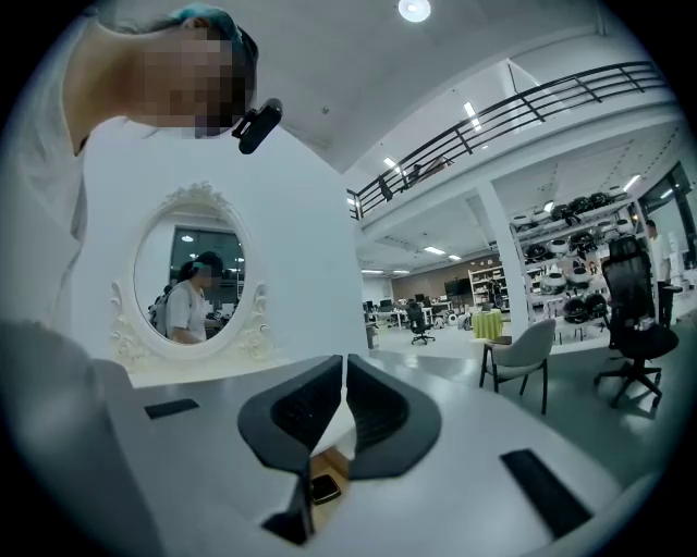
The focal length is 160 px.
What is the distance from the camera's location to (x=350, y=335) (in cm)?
92.8

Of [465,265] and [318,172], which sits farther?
[465,265]

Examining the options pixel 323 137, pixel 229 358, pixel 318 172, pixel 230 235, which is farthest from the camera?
pixel 230 235

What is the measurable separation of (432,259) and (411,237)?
1839 mm

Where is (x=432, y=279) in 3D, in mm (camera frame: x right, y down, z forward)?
(2920, 82, 5498)

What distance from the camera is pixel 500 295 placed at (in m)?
3.789

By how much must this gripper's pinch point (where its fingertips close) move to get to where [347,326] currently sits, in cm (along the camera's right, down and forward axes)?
(-0.8, 23.8, 82.5)

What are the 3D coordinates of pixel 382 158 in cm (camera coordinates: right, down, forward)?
(91.4, -336.9, 405.2)

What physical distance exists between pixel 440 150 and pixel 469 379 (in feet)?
11.852

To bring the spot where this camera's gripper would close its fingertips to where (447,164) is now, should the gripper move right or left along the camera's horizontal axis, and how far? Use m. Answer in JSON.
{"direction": "right", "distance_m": 1.676}

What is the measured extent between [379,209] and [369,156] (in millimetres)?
2312

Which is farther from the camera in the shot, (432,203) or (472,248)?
(472,248)

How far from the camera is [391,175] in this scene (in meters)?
3.262

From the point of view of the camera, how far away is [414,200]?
2.533 metres

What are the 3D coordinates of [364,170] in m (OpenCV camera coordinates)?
(0.410, -3.191, 4.426)

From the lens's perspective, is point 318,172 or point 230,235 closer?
point 318,172

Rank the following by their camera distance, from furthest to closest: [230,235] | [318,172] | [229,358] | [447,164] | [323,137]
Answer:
[230,235]
[323,137]
[447,164]
[318,172]
[229,358]

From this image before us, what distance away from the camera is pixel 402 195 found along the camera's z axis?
264.9 cm

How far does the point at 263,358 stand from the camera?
58.1 centimetres

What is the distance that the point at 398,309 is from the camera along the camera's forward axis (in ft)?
17.351

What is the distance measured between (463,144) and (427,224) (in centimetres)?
165.4

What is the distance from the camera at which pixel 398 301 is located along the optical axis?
219.72 inches

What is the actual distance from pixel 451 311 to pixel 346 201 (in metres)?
5.289

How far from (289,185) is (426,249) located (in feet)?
13.905

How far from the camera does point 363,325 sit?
101.7 cm

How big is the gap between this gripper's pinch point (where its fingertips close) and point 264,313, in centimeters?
63.6

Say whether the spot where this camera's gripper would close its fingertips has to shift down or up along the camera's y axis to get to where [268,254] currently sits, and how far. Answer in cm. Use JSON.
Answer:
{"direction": "up", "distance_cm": 15.5}
